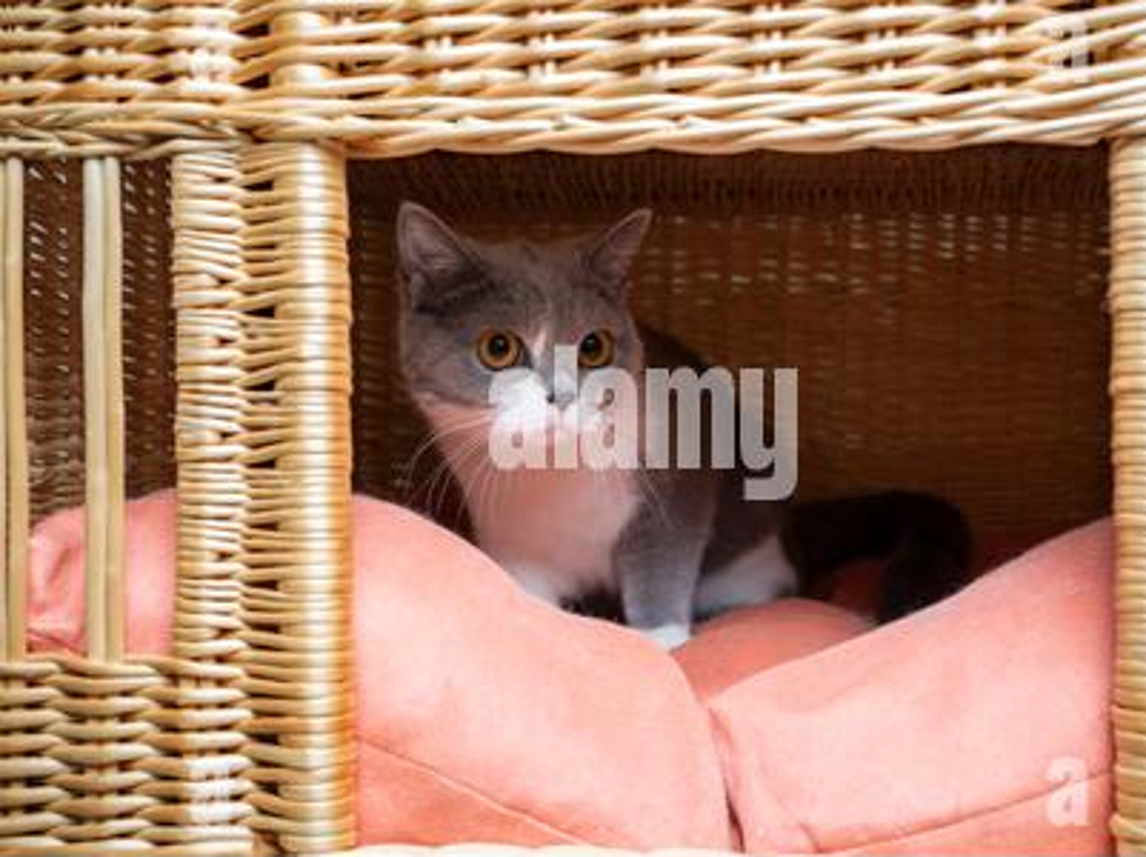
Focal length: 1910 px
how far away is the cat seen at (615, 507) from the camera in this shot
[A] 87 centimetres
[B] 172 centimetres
[A]

